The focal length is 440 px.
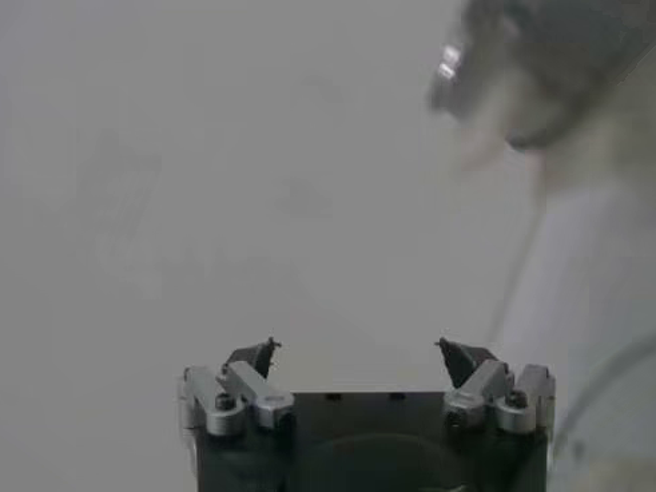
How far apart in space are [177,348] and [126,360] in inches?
2.58

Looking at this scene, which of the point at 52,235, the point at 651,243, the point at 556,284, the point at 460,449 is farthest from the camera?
the point at 52,235

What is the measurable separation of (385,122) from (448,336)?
299 millimetres

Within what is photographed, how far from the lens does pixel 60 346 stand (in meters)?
0.558

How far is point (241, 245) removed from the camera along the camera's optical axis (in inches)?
22.67

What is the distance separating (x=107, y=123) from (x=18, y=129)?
0.110 meters

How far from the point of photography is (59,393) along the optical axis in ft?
1.830

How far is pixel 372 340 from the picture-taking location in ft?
1.917

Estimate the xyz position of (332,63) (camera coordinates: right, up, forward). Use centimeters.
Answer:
(0.6, 24.4, 59.0)

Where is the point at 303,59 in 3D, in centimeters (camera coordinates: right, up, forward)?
(-3.2, 24.9, 58.7)

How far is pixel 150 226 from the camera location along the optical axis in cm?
56.8

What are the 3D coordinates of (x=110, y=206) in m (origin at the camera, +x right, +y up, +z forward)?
(-0.279, 0.050, 0.565)

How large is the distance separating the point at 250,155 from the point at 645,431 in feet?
1.613

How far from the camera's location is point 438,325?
0.587m

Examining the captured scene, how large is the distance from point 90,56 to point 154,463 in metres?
0.530

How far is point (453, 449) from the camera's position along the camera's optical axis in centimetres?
13.9

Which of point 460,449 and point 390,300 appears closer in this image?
point 460,449

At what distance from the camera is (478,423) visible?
0.498ft

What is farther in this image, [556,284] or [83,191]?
[83,191]

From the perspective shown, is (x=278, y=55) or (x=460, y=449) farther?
(x=278, y=55)

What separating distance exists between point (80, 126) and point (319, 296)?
37.7 centimetres

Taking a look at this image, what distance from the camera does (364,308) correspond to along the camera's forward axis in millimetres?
585

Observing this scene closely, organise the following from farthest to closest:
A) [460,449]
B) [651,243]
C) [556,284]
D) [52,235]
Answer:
1. [52,235]
2. [556,284]
3. [651,243]
4. [460,449]
